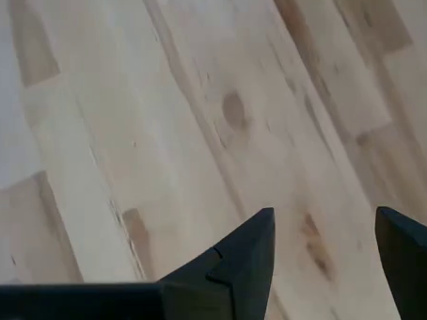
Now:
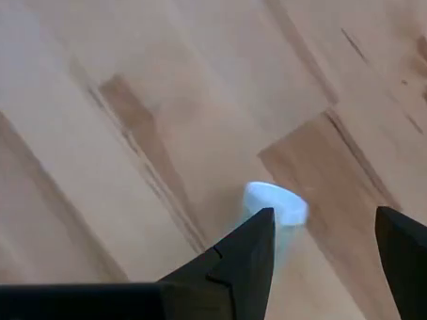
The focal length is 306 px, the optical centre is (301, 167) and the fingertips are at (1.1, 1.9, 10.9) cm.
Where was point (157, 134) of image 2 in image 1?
[149, 246]
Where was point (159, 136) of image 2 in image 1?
[149, 248]
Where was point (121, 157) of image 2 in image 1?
[123, 256]
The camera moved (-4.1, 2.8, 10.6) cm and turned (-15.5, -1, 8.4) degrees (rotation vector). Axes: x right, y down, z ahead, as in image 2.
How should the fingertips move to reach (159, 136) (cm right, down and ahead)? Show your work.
Match in image 1: (149, 248)
Lens distortion: small
Without the rotation = (149, 248) rotated by (15.5, 1, -8.4) degrees = (169, 183)
Disparity in y = 183 − 136 = 47 px
Pixels from centre = 183 − 167 = 16 px
Depth = (focal length × move down − pixels from centre × move ahead) ÷ disparity = (306 × 2.8 − 16 × 10.6) ÷ 47 = (856.8 − 169.6) ÷ 47 = 687.2 ÷ 47 = 14.6 cm
Right of the camera = (x − centre x) × depth ÷ focal length = (159 − 301) × 14.6 ÷ 306 = -6.8 cm
Down from the camera = (y − centre y) × depth ÷ focal length = (136 − 167) × 14.6 ÷ 306 = -1.5 cm
From the fingertips = (right, down, depth) − fingertips = (-6.8, -1.5, 14.6) − (1.1, 1.9, 10.9) = (-7.9, -3.4, 3.7) cm
Between the fingers? no
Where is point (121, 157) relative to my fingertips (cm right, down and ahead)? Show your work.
Match in image 1: (123, 256)
Lens distortion: small, but the point shifts too little to triangulate reliably
Depth ≈ 14.2 cm
Right of the camera = (x − centre x) × depth ÷ focal length = (121 − 301) × 14.2 ÷ 306 = -8.4 cm
Down from the camera = (y − centre y) × depth ÷ focal length = (157 − 167) × 14.2 ÷ 306 = -0.5 cm
From the fingertips = (right, down, depth) − fingertips = (-8.4, -0.5, 14.2) − (1.1, 1.9, 10.9) = (-9.5, -2.4, 3.3) cm
Between the fingers? no
